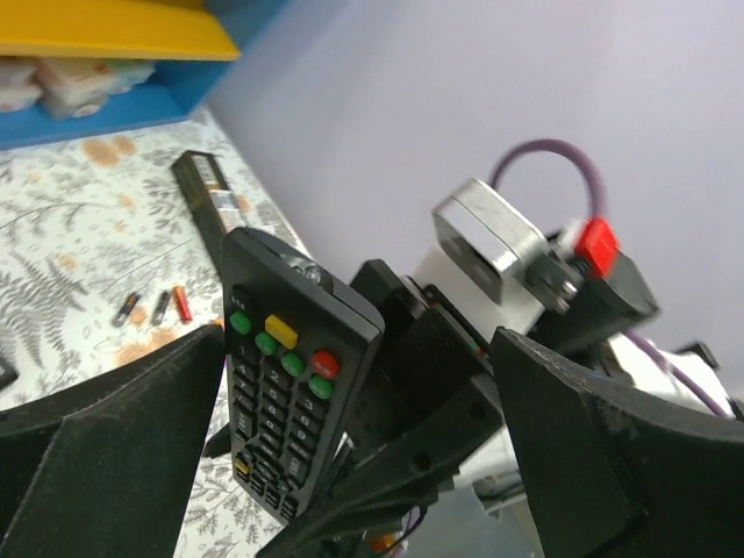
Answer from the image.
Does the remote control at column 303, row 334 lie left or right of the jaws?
left
